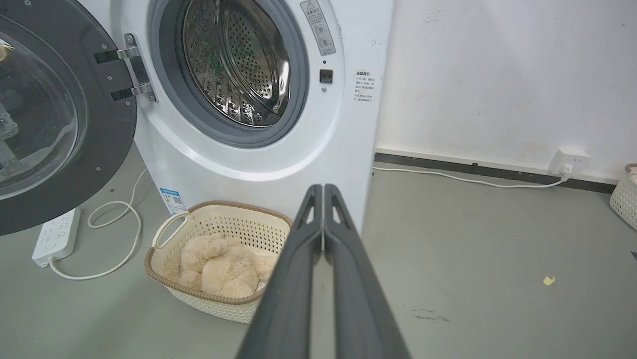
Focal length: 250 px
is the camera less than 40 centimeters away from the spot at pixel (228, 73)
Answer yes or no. no
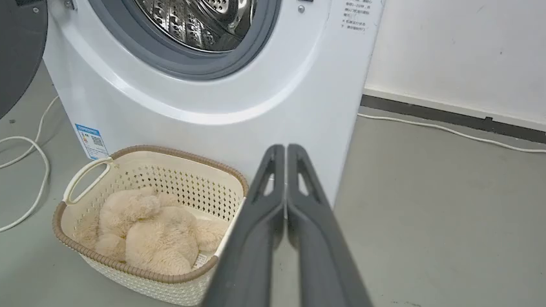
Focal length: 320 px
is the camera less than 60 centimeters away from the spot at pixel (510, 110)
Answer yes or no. no
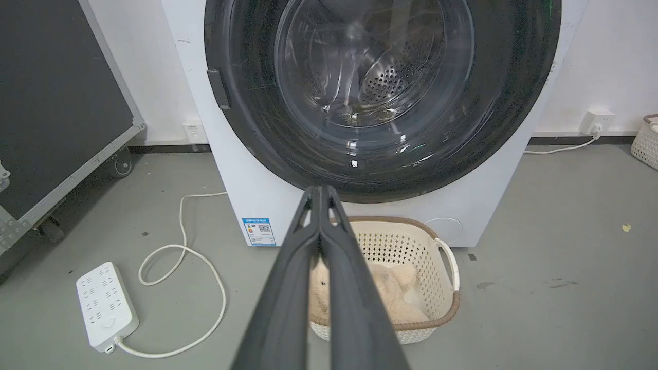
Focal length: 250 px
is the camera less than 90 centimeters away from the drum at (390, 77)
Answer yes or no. yes
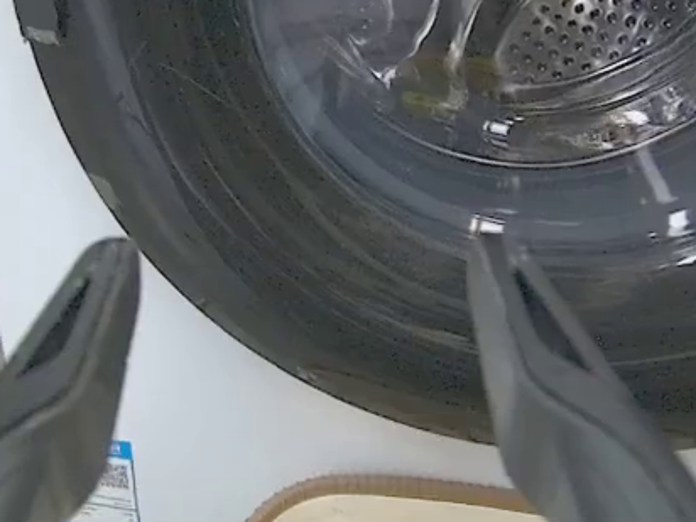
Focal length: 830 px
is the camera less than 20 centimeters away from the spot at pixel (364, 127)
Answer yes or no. no
